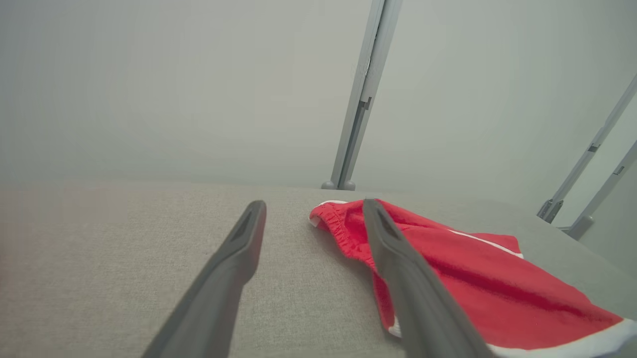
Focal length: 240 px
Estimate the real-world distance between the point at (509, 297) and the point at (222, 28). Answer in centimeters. Roughly 65.5 centimeters.
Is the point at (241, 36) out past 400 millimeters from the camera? Yes.
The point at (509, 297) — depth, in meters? Roughly 0.249 meters.
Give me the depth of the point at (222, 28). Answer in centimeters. Roughly 50.3 centimeters.
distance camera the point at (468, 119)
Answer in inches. Roughly 29.7 inches.
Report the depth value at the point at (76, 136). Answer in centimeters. Roughly 53.7 centimeters.
